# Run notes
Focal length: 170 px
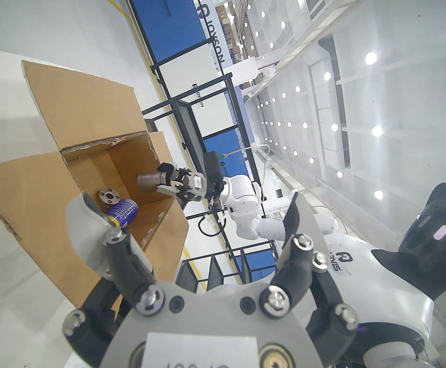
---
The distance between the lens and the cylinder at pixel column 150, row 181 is 0.4 m.
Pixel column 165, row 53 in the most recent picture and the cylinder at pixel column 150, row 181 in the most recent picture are 3.3 m apart.
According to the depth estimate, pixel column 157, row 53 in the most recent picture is 2.7 m from the camera.
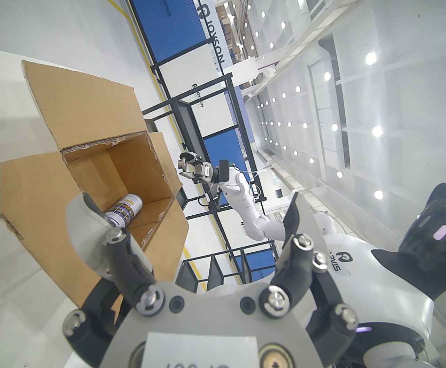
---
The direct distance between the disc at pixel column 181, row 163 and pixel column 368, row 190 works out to 5.6 m.
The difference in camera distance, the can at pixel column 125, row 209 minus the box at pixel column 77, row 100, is 0.2 m.
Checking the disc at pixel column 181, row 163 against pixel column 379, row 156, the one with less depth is the disc at pixel column 181, row 163.
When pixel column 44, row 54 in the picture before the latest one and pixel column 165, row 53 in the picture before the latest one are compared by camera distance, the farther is pixel column 165, row 53 in the picture before the latest one.
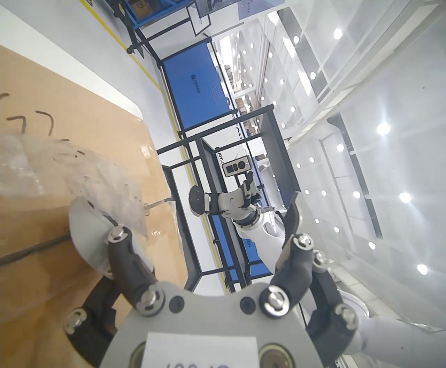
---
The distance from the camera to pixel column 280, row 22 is 3.5 m.
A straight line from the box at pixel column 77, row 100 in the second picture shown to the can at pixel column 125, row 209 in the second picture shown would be 0.3 m long.
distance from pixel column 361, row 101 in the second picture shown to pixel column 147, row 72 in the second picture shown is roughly 4.6 m
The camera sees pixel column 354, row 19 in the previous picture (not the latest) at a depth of 3.0 m.
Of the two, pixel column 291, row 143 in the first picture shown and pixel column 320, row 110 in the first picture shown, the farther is pixel column 291, row 143 in the first picture shown.
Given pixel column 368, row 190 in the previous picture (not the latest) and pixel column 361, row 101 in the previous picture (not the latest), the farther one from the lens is pixel column 368, row 190 in the previous picture (not the latest).
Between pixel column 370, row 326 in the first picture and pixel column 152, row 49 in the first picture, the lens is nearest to pixel column 370, row 326 in the first picture.
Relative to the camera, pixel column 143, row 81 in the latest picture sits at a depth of 2.3 m.
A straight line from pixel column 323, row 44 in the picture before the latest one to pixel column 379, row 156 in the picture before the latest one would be 3.1 m long.
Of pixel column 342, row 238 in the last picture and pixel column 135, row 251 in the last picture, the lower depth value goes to pixel column 135, row 251 in the last picture.
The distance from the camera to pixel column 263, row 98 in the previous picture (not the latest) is 6.1 m.
